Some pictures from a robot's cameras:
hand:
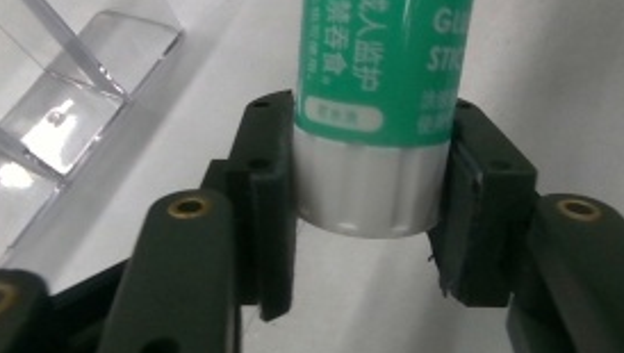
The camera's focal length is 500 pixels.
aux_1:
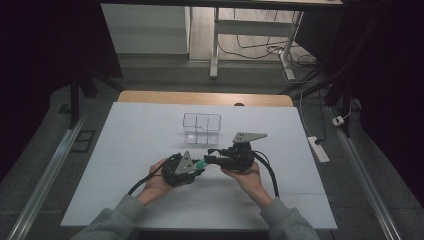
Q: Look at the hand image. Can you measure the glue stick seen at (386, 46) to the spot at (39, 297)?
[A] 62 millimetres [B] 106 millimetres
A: A
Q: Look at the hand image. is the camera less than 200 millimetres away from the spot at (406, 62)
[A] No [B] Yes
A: B
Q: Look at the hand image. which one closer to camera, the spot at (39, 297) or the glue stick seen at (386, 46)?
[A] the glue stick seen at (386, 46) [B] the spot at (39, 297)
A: B
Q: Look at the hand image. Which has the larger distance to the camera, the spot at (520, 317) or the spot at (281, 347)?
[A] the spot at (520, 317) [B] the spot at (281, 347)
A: B
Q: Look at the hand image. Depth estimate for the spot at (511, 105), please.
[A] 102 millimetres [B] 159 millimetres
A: B
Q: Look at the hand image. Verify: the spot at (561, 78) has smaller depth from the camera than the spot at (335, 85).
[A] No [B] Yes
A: A
